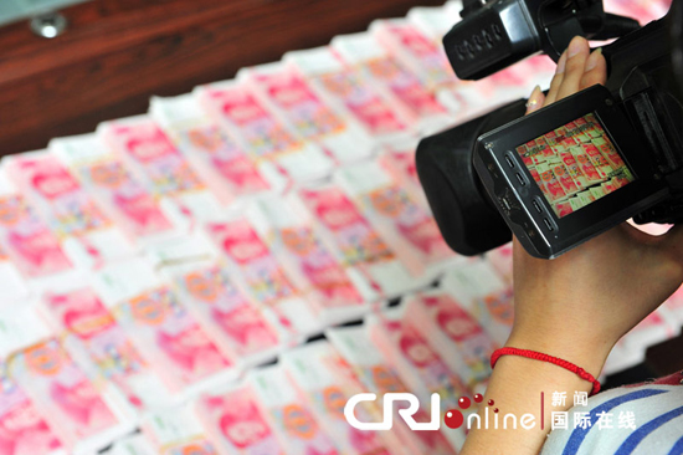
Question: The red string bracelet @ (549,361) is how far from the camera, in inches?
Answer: 24.9 in

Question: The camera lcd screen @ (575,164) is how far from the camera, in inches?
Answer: 24.4 in

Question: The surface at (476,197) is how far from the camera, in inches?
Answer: 28.5 in

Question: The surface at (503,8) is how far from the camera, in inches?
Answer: 27.8 in

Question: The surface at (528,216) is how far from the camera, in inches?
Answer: 23.6 in

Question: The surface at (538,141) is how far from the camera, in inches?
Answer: 24.2 in

